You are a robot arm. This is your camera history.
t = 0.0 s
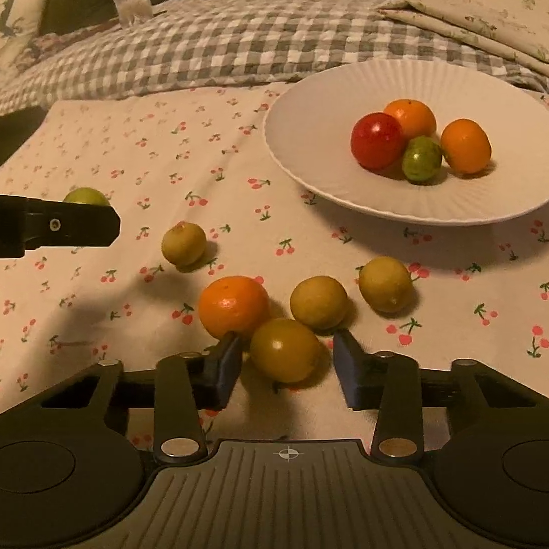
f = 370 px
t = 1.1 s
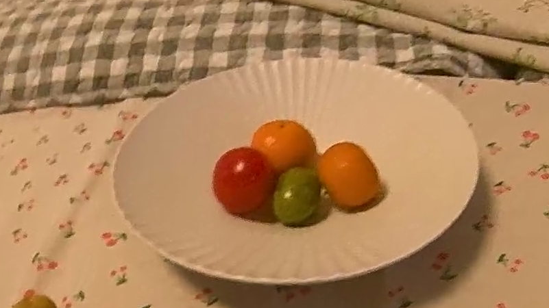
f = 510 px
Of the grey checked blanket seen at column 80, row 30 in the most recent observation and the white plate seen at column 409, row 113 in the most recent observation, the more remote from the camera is the grey checked blanket.
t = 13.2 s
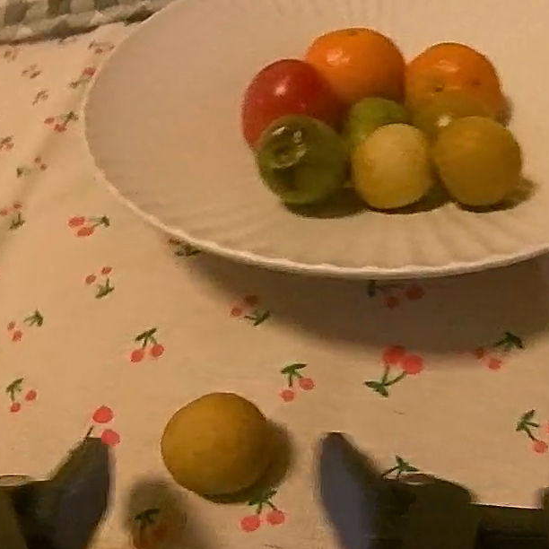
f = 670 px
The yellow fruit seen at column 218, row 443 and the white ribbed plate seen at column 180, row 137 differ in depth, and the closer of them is the yellow fruit.
